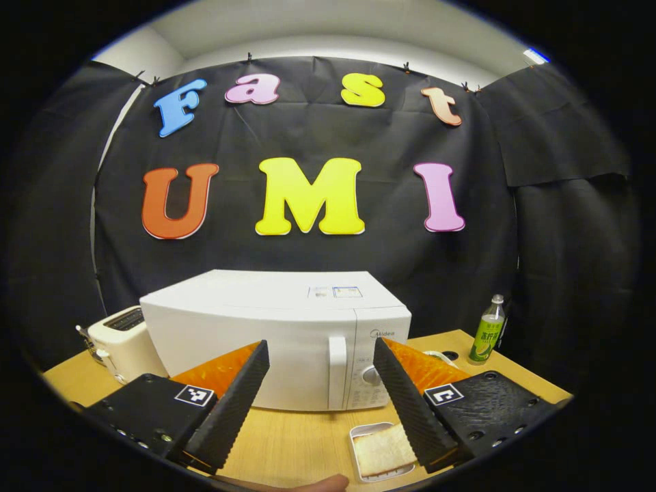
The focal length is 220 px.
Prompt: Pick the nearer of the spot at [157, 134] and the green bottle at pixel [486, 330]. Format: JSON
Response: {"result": "green bottle at pixel [486, 330]"}

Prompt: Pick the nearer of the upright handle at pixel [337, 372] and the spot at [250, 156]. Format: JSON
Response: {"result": "upright handle at pixel [337, 372]"}

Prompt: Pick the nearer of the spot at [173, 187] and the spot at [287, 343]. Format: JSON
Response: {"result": "spot at [287, 343]"}

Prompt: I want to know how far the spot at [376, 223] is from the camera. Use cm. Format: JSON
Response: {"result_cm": 69.0}

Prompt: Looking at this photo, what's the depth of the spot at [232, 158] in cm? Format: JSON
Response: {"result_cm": 64.5}

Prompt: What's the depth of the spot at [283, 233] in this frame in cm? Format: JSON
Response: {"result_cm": 67.0}

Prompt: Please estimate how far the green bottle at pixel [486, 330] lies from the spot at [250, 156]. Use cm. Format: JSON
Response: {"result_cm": 87.8}

